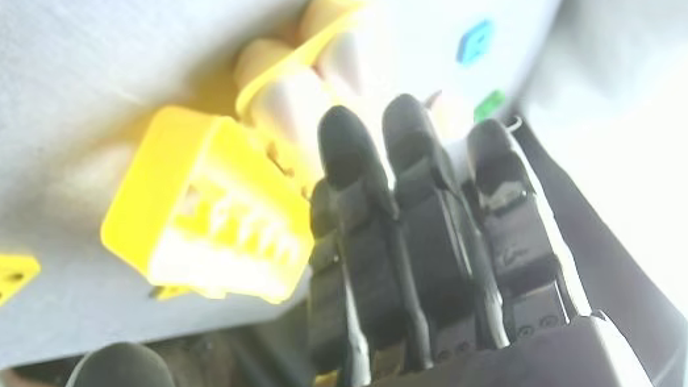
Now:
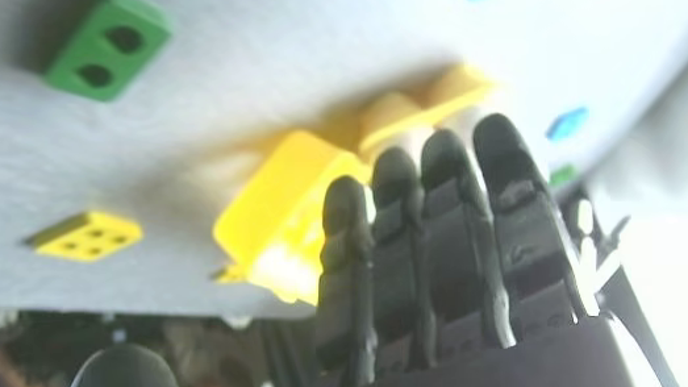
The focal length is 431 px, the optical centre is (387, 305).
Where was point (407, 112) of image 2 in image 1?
[277, 57]
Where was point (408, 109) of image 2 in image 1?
[278, 54]
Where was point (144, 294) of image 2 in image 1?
[80, 330]
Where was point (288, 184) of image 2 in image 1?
[166, 167]
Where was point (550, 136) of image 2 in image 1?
[461, 59]
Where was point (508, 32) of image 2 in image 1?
out of view
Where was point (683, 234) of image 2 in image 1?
[626, 134]
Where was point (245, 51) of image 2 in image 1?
[55, 24]
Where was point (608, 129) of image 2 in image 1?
[522, 41]
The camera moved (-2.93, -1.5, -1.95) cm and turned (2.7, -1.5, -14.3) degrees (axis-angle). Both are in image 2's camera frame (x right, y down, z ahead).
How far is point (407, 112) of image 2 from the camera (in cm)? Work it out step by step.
In image 1: (277, 57)
Lens distortion: small
Corrected for the turn = (277, 57) rotated by (-2.7, 1.5, 14.3) degrees = (352, 67)
Parallax in x = 352 - 407 = -55 px
Pixels from centre = 352 - 387 = -35 px
Depth = (focal length * move right - pixels from centre * move ahead) / parallax = (431 * (-2.93) - (-35) * (-1.95)) / (-55) = (-1262.83 - 68.25) / (-55) = -1331.08 / (-55) = 24.2 cm
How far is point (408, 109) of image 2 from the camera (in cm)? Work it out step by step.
In image 1: (278, 54)
Lens distortion: small
Corrected for the turn = (278, 54) rotated by (-2.7, 1.5, 14.3) degrees = (353, 64)
Parallax in x = 353 - 408 = -55 px
Pixels from centre = 353 - 387 = -34 px
Depth = (focal length * move right - pixels from centre * move ahead) / parallax = (431 * (-2.93) - (-34) * (-1.95)) / (-55) = (-1262.83 - 66.3) / (-55) = -1329.13 / (-55) = 24.2 cm
